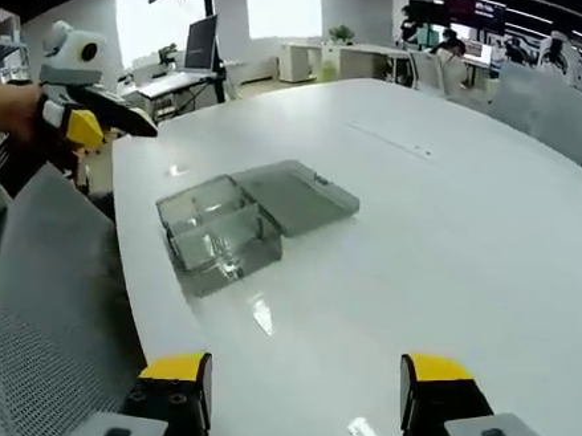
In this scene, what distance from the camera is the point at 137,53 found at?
3.382 meters

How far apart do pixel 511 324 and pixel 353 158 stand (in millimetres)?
402

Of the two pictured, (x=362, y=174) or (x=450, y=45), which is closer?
(x=362, y=174)

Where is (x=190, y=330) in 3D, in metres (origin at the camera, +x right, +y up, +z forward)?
(-0.103, -0.114, 0.256)

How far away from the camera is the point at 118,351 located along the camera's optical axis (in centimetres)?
23.9

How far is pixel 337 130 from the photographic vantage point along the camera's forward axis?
651 mm

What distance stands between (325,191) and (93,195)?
3.604 feet

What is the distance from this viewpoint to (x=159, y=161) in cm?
59.4

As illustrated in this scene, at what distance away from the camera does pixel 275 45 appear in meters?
4.551

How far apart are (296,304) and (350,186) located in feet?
0.780

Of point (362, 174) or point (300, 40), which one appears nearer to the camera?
point (362, 174)

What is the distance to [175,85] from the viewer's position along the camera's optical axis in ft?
2.892

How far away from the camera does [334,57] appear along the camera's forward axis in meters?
3.746

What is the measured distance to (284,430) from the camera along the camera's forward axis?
177mm

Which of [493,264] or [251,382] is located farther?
[493,264]

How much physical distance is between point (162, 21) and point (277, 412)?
497.6 cm

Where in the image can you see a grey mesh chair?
(36, 306)

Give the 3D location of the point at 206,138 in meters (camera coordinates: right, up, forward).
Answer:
(-0.216, 0.204, 0.671)
